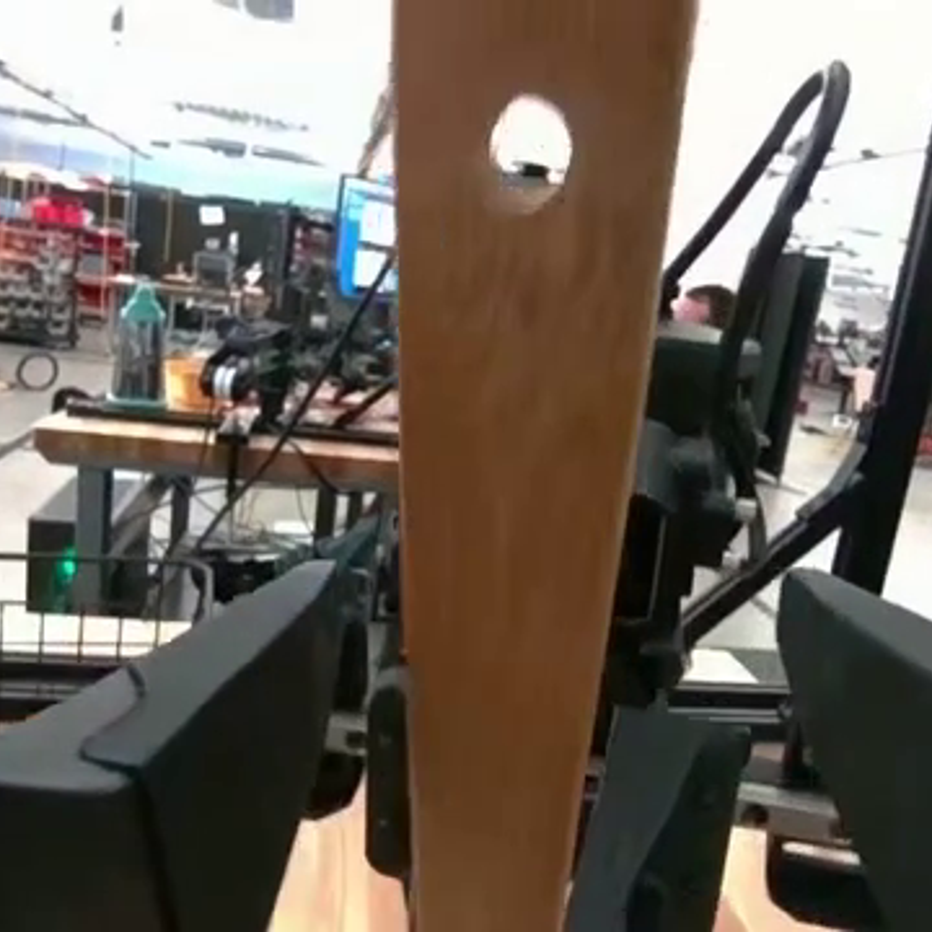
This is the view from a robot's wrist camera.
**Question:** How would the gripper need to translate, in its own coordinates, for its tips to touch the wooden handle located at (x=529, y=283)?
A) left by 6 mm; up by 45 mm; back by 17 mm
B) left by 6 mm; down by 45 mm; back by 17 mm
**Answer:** A

